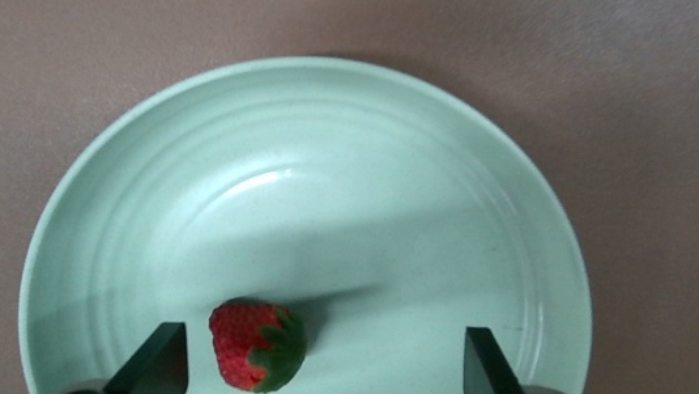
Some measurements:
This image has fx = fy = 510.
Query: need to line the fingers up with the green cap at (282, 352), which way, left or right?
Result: left
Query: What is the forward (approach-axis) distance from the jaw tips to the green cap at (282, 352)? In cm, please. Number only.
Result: 1.0
